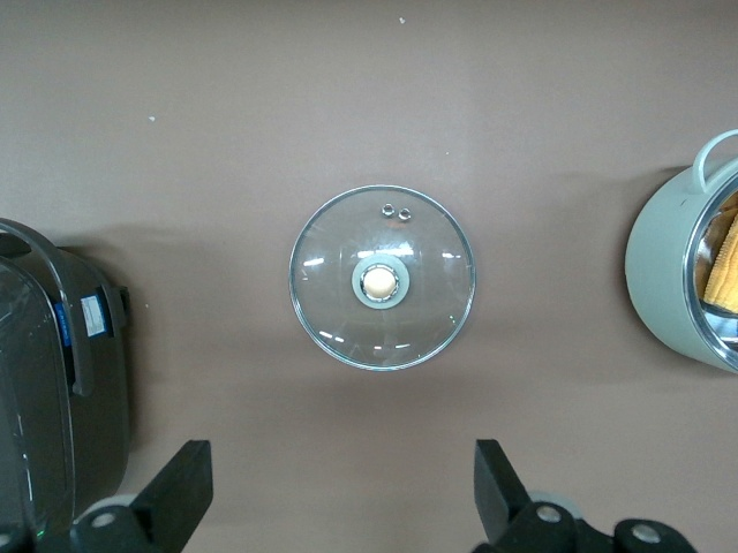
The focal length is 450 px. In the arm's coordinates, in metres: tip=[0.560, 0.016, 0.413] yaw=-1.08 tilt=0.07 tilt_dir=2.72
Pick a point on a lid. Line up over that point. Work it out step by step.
Lid: at (381, 283)
Where the gripper would land: (382, 293)
Offset right in the picture ≈ -0.001 m
Offset up in the picture ≈ 0.012 m
Picture right, in the arm's axes = (cos(yaw), sin(yaw)) = (cos(-1.08), sin(-1.08)) = (0.471, -0.882)
Picture up, in the arm's axes = (-sin(yaw), cos(yaw)) = (0.882, 0.471)
Move = offset right × picture right + offset up × picture up = -0.001 × (0.471, -0.882) + 0.012 × (0.882, 0.471) = (0.010, 0.007) m
New position = tip + move = (0.560, 0.016) + (0.010, 0.007) = (0.570, 0.023) m
Length of the move = √(0.010² + 0.007²) = 0.012 m
Already lined up (within 0.02 m)? 0.012 < 0.02, so yes
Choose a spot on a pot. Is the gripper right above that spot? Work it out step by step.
Pot: at (675, 288)
Where the gripper would land: (382, 293)
Offset right in the picture ≈ 0.303 m
Offset up in the picture ≈ 0.011 m
Picture right, in the arm's axes = (cos(yaw), sin(yaw)) = (cos(-1.08), sin(-1.08)) = (0.471, -0.882)
Picture up, in the arm's axes = (-sin(yaw), cos(yaw)) = (0.882, 0.471)
Move = offset right × picture right + offset up × picture up = 0.303 × (0.471, -0.882) + 0.011 × (0.882, 0.471) = (0.152, -0.262) m
New position = tip + move = (0.560, 0.016) + (0.152, -0.262) = (0.712, -0.246) m
Length of the move = √(0.152² + (-0.262)²) = 0.303 m
Lined up (within 0.02 m)? 0.303 ≥ 0.02, so no
